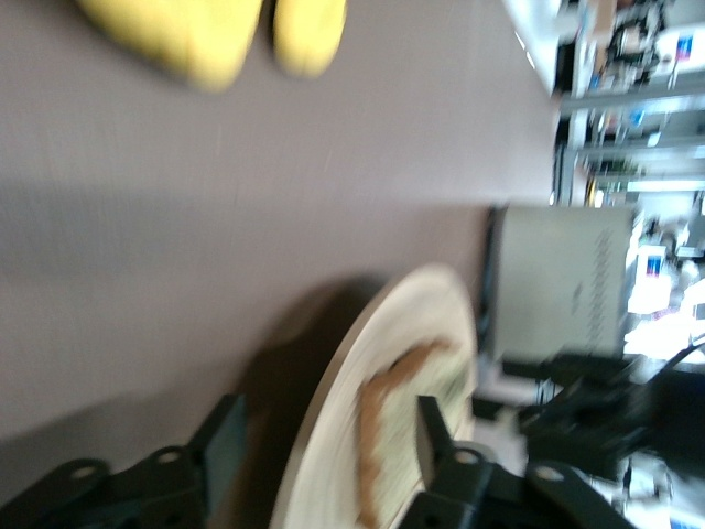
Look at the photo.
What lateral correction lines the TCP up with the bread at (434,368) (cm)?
Right by 7 centimeters.
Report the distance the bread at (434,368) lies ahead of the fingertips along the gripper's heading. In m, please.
Roughly 0.15 meters.
